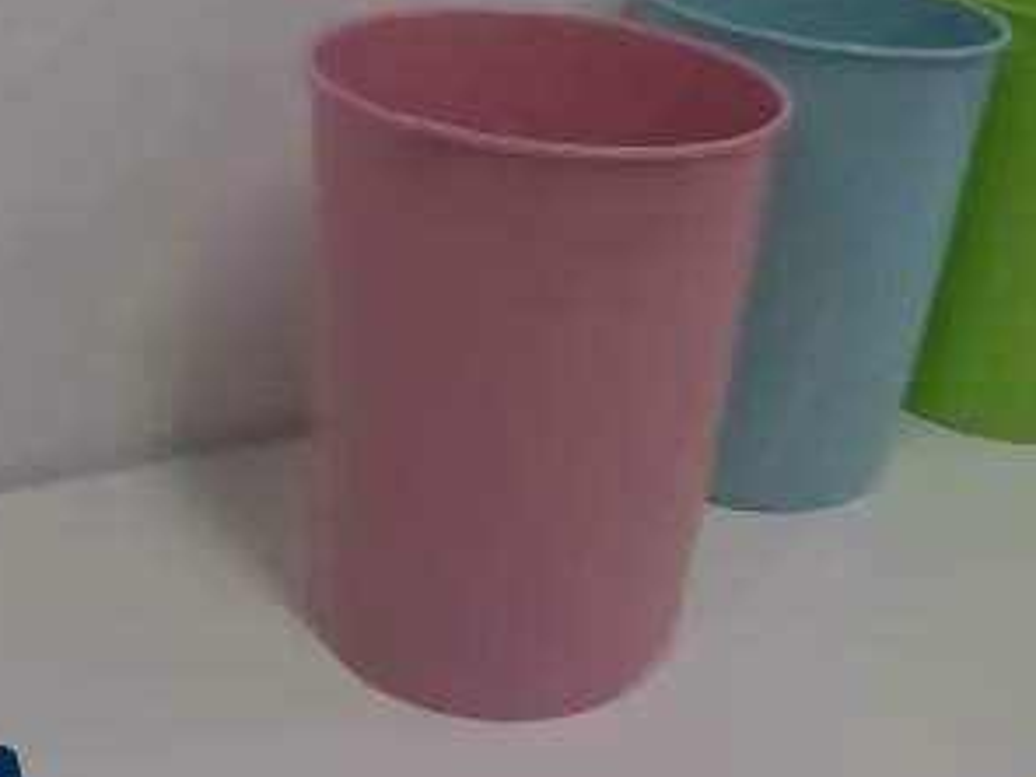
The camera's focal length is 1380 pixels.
Input: How long is the pink bin at its longest point, in inches?
Output: 10.5 inches
Input: The pink bin width, in inches?
Output: 5.6 inches
